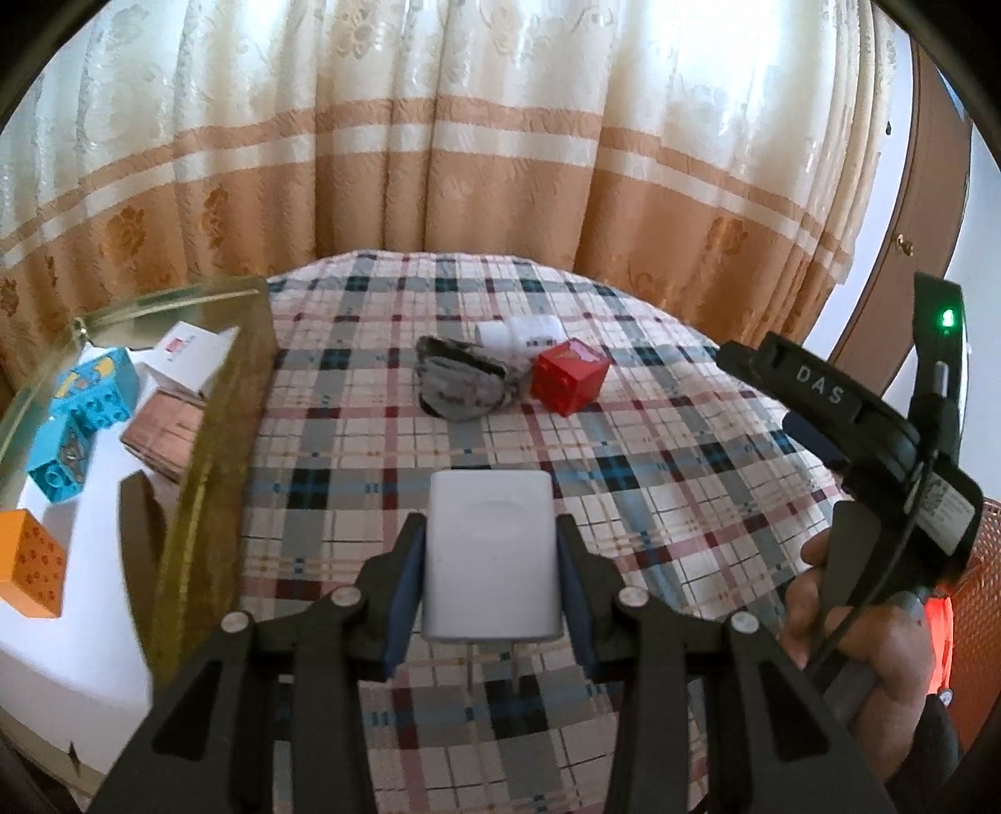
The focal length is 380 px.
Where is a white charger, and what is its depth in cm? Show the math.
Location: (492, 555)
Opposite edges: (425, 556), (557, 556)
Apparent size = 557 - 425 = 132 px
Physical size ~ 3.6 cm
Distance from the camera = focal length * physical size / apparent size = 380 * 3.6 / 132 = 10.4 cm
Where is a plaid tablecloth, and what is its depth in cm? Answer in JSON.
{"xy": [657, 476], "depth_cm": 20.9}
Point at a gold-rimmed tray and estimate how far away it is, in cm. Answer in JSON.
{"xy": [213, 451], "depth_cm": 12.1}
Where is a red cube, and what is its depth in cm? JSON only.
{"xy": [570, 384], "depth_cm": 21.8}
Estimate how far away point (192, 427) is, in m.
0.143
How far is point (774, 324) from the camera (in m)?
0.552
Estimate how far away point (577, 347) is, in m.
0.238
